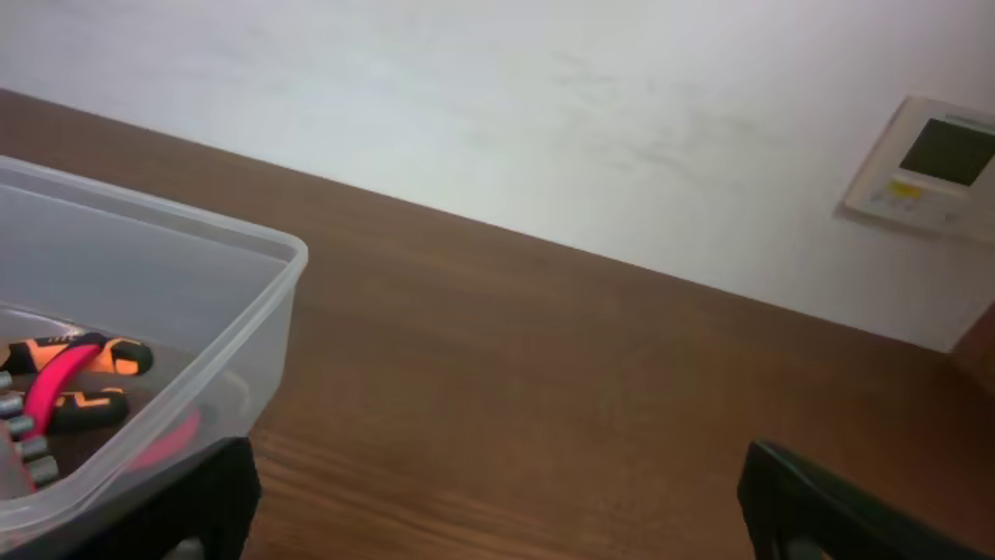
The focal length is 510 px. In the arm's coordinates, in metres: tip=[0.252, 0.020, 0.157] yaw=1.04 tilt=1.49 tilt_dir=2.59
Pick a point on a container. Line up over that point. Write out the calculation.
Container: at (129, 265)
Going straight down, the gripper lands: below the image
Gap right in the image ~ -0.197 m
Gap up in the image ~ 0.197 m
Image right, in the arm's axes = (cos(yaw), sin(yaw)) = (cos(1.04), sin(1.04)) = (0.506, 0.862)
Image up, in the arm's axes = (-sin(yaw), cos(yaw)) = (-0.862, 0.506)
Move = gap right * image right + gap up * image up = -0.197 * (0.506, 0.862) + 0.197 * (-0.862, 0.506) = (-0.269, -0.070) m
New position = tip + move = (0.252, 0.020) + (-0.269, -0.070) = (-0.017, -0.050) m
Distance to move = sqrt((-0.269)**2 + (-0.070)**2) = 0.278 m
Lined up before moving (within 0.02 m)? 0.278 >= 0.02, so no
